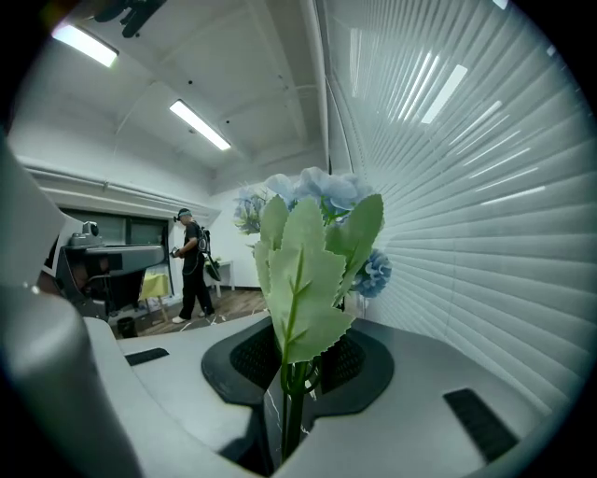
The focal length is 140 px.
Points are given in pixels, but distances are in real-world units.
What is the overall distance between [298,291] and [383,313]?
1.954 feet

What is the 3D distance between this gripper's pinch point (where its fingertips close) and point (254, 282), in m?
3.325

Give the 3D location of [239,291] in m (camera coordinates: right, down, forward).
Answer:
(-1.428, 1.249, 3.061)

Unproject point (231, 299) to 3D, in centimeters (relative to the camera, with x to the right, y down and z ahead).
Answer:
(-137.8, 122.5, 256.9)

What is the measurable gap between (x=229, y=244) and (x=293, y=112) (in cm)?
313.9

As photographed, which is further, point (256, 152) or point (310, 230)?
point (256, 152)

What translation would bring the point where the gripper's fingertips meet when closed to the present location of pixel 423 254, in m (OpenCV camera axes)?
(0.272, -0.020, 0.137)

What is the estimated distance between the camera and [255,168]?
309.2 centimetres

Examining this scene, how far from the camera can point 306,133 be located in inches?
106.62

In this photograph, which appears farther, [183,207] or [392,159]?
[183,207]

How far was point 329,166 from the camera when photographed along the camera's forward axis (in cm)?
238.9

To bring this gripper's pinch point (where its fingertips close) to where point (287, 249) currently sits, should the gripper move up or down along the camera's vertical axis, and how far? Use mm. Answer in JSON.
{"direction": "up", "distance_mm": 48}

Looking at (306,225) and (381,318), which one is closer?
(306,225)

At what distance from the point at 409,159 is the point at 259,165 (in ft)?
11.318

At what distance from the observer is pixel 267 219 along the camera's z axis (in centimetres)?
8.1

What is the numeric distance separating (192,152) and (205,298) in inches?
120.94

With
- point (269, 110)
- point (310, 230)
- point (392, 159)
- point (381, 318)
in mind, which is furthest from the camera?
point (269, 110)

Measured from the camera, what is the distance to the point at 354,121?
1.731 feet

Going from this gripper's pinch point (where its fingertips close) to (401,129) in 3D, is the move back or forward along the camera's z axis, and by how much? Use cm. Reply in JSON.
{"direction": "forward", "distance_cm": 13.2}

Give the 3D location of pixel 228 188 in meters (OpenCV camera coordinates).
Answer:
(-1.806, -1.275, 3.214)

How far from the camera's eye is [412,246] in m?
0.287

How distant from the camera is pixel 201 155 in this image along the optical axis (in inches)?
102.94

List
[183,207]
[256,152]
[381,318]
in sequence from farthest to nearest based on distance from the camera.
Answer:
[256,152], [183,207], [381,318]

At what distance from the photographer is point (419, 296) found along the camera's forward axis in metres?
0.256

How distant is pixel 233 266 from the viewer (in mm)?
3192

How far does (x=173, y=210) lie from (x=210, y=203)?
1.068 m

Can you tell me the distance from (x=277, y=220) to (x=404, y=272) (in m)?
0.407
